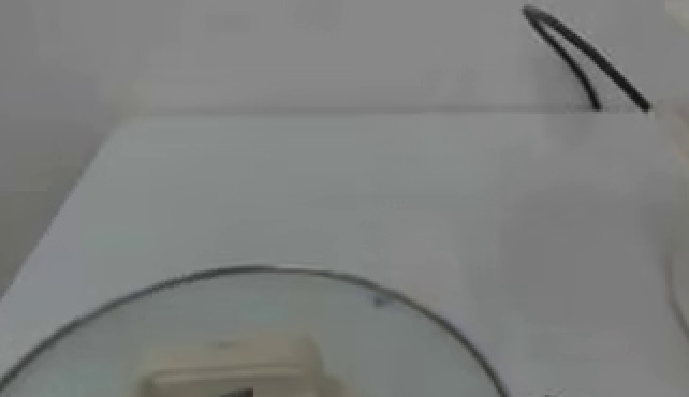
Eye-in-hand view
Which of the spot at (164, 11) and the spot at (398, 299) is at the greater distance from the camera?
The spot at (164, 11)

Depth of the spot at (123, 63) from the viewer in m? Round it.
Around 0.64 meters

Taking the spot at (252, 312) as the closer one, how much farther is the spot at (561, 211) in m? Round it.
Around 0.10 meters

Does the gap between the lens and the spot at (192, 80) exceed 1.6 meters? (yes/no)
No

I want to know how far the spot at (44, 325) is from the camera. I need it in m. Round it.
Around 0.42 meters

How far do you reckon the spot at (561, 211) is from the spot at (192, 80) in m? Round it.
Around 0.35 meters

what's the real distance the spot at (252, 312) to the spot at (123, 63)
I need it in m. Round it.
Around 0.32 meters

